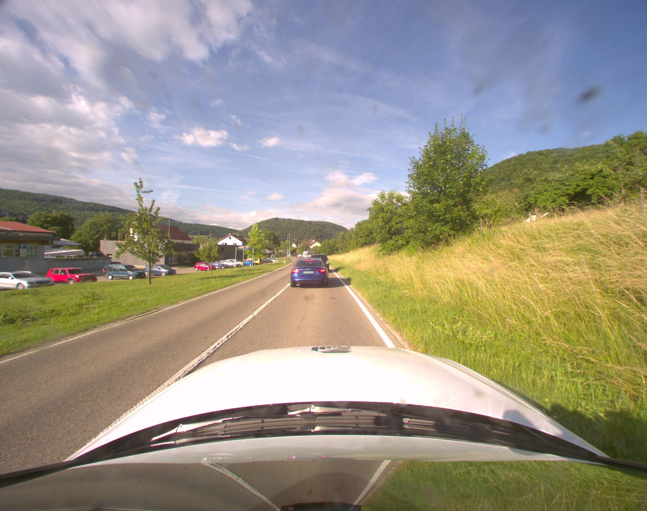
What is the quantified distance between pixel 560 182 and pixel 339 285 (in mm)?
23558

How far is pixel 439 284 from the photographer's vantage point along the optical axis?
7.03m

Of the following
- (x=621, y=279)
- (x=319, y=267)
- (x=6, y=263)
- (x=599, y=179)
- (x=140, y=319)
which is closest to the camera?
(x=621, y=279)

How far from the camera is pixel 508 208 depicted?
3221 centimetres

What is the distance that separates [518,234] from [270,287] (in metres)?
10.0

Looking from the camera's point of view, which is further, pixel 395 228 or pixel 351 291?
pixel 395 228

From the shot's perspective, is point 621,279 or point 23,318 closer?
point 621,279

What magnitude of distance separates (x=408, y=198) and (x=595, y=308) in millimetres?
13300

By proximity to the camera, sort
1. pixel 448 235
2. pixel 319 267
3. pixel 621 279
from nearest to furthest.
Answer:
pixel 621 279 < pixel 319 267 < pixel 448 235

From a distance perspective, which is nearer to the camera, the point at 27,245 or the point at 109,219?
the point at 27,245

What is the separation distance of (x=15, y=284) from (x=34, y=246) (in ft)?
54.7

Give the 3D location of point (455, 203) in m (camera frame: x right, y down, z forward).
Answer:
(7.90, -3.08, 14.95)

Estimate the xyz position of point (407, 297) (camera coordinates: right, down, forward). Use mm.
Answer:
(2412, 1280, 7321)

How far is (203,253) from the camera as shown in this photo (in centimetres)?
2767

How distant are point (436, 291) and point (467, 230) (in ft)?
29.5

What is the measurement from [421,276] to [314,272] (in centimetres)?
454

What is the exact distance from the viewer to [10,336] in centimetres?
558

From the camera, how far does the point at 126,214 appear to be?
1663 cm

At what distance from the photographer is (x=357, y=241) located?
148 ft

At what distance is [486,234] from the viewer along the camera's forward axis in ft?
35.4

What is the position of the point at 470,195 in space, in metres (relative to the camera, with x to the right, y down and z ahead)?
(8.08, -3.30, 13.71)

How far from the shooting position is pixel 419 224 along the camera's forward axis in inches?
581

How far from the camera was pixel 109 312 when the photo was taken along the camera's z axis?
7.03 meters
